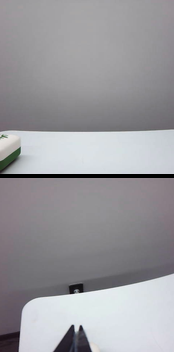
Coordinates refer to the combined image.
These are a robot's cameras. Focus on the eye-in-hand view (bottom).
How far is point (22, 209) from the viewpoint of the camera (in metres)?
0.694

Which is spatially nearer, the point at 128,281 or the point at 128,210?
the point at 128,210

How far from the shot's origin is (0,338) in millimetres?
1152

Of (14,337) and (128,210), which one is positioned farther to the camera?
(14,337)

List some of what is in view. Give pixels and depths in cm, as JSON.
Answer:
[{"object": "table", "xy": [118, 312], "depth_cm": 49.6}, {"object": "small dark wall plate", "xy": [76, 288], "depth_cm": 102.8}]

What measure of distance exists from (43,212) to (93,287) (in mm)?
551

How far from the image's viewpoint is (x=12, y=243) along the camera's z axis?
0.772m

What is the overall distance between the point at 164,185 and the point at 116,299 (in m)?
0.586

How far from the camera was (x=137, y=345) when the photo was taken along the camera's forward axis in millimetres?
412

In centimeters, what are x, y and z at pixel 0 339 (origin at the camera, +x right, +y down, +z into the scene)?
(-60.0, 51.6, 115.9)

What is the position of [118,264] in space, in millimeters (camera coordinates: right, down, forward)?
(187, -5, 976)

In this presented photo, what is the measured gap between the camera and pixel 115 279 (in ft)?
3.447

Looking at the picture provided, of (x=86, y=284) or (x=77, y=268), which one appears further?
(x=86, y=284)

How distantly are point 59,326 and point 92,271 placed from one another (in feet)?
1.748

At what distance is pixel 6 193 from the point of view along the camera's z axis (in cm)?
64.6

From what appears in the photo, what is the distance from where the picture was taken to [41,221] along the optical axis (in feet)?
2.417

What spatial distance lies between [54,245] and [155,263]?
65.0 cm

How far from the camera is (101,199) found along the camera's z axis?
2.404 ft
